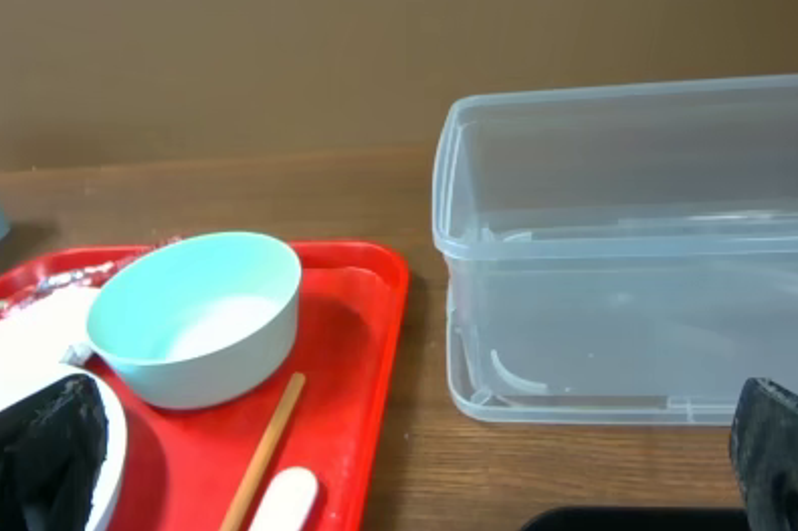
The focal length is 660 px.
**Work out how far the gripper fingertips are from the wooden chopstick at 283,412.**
about 263 mm

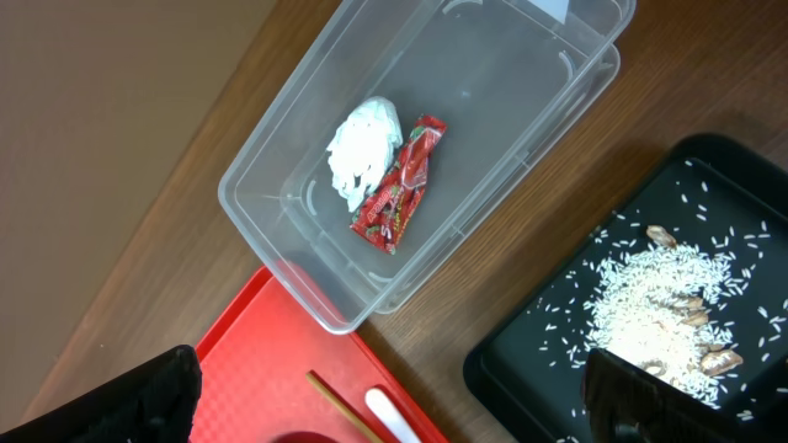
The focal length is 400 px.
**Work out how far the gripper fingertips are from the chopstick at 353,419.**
about 361 mm

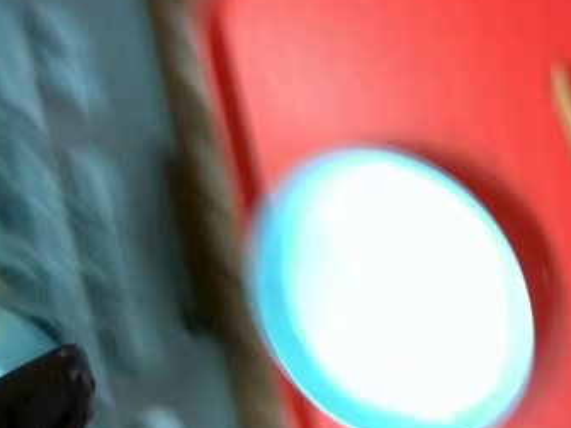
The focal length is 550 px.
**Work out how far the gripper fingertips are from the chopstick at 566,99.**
about 221 mm

